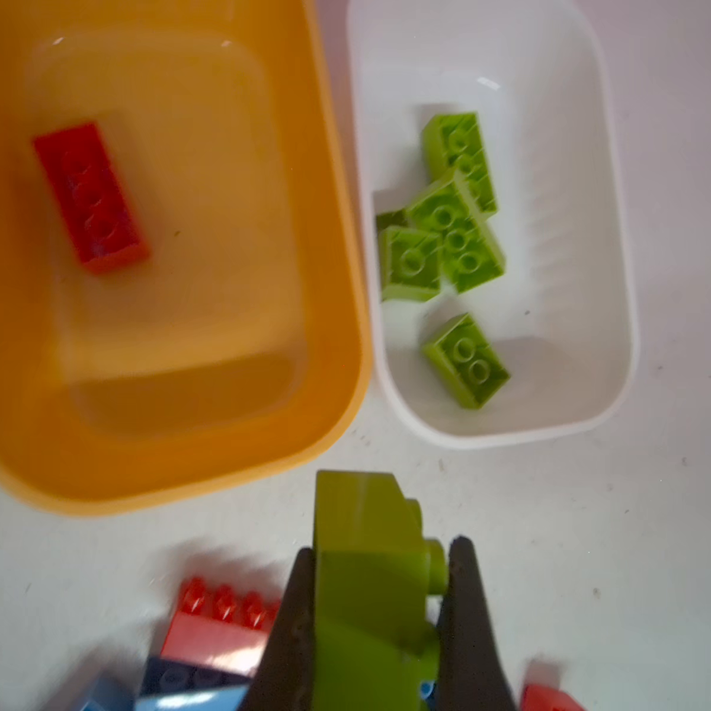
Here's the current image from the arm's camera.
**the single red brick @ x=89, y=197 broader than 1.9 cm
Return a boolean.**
True

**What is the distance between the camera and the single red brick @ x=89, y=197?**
Around 19.7 cm.

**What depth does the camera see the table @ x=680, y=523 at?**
Around 31.2 cm.

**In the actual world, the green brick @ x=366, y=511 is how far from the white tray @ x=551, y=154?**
Around 28.6 cm.

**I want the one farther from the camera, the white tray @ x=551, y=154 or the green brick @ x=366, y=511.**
The white tray.

